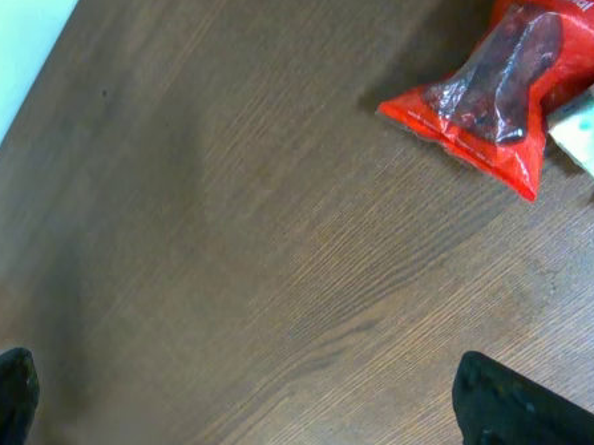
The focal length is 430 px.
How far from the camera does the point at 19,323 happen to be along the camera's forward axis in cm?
47.9

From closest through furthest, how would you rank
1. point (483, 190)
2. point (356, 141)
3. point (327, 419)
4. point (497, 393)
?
1. point (497, 393)
2. point (483, 190)
3. point (356, 141)
4. point (327, 419)

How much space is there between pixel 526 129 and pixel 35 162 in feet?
1.52

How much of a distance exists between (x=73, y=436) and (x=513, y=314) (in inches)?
18.27

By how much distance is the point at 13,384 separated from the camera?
0.08 metres

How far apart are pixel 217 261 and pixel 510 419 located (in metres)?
0.32

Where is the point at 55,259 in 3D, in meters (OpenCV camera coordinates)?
(-0.269, 0.042, 0.451)

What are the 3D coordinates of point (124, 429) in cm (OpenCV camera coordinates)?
(-18.3, 22.0, 43.9)

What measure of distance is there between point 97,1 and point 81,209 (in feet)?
0.69

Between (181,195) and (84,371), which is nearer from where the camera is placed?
(181,195)

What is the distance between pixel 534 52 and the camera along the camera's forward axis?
10.04 inches

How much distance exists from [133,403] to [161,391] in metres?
0.04

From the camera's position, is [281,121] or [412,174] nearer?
[412,174]

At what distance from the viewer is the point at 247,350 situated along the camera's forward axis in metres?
0.39

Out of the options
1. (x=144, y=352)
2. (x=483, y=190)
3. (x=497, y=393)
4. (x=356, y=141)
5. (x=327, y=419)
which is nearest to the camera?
(x=497, y=393)

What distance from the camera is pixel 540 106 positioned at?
0.880 ft

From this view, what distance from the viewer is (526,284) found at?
12.33 inches

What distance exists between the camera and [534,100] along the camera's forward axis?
0.26 m

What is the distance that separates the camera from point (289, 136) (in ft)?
1.17

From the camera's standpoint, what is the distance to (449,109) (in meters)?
0.28

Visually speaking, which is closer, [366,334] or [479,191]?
[479,191]

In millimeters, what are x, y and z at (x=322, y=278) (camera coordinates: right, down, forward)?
(19, 45, 357)

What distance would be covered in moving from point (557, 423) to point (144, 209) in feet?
1.27
